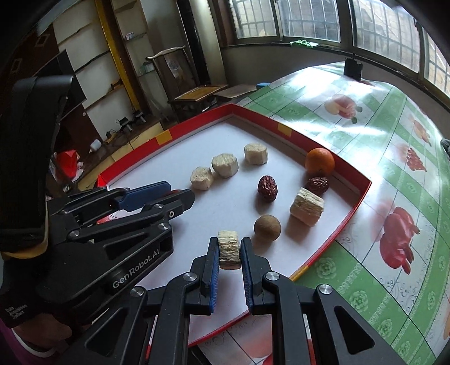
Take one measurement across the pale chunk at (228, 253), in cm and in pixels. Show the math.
Actual span ≈ 2.7 cm
Endpoints: (227, 230), (230, 270)
Span in pixels = sqrt((230 - 227)^2 + (270 - 230)^2) = 40 px
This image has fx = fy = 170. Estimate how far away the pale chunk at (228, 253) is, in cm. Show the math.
Distance = focal length * actual span / span in pixels = 170 * 2.7 / 40 = 11.5 cm
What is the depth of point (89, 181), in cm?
130.3
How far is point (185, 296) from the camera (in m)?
0.067
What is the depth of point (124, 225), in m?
0.086
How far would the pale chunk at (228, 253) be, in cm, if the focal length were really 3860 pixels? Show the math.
Distance = focal length * actual span / span in pixels = 3860 * 2.7 / 40 = 260.6 cm
